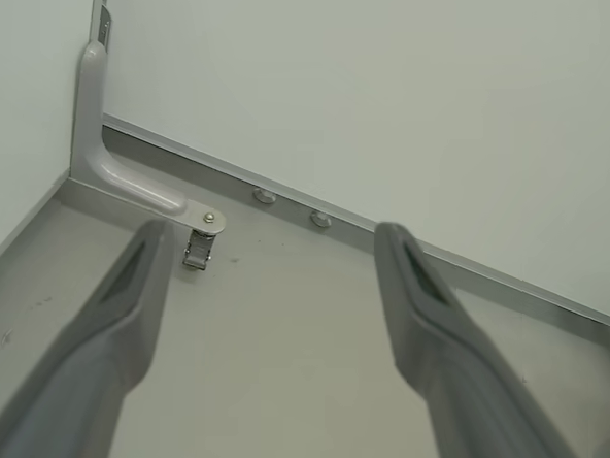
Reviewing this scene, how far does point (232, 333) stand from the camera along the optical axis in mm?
636

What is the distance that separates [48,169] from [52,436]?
0.54 m

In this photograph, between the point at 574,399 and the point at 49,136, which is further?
the point at 574,399

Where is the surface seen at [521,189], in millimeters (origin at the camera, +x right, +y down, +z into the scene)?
(296, -56, 714)

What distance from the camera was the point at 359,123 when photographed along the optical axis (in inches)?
26.38

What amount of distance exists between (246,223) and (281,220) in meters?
0.07

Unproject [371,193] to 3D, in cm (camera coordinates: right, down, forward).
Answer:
(9.7, -5.3, 74.3)

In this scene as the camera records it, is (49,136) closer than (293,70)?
Yes

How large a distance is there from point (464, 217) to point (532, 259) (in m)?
0.13

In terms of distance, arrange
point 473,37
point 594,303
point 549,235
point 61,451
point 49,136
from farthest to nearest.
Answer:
point 594,303 → point 549,235 → point 473,37 → point 49,136 → point 61,451

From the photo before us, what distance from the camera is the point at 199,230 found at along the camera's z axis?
0.64 meters

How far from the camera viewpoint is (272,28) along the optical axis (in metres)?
0.59

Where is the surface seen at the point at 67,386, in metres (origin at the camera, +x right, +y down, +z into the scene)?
(-0.034, 0.022, 0.069)

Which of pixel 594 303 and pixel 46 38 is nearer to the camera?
pixel 46 38

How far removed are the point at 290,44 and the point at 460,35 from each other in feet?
0.64

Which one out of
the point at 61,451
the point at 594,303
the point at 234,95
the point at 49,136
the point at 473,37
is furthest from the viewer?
the point at 594,303

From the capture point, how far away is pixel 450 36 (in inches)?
23.00

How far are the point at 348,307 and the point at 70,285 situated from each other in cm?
38.2

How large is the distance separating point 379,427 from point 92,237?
1.435 feet

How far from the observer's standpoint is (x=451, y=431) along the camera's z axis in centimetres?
7.5

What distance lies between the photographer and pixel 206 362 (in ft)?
1.96

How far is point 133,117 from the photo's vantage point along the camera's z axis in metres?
0.70

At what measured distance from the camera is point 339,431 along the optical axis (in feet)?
1.99
